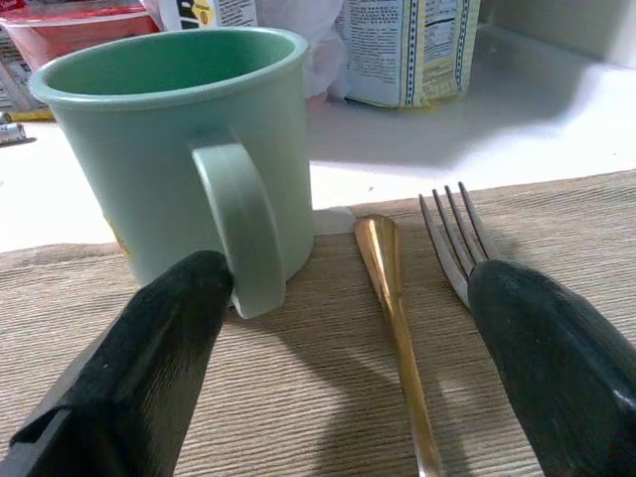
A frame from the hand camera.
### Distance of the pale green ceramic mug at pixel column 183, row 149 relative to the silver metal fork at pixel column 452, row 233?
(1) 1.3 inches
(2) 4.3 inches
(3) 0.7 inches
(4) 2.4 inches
(2) 4.3 inches

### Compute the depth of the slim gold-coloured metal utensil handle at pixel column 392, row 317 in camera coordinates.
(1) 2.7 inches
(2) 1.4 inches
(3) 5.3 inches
(3) 5.3 inches

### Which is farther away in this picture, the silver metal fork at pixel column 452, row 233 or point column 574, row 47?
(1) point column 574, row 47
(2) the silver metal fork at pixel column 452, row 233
(1) point column 574, row 47

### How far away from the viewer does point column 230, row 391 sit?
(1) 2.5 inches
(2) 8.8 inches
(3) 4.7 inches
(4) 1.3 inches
(3) 4.7 inches

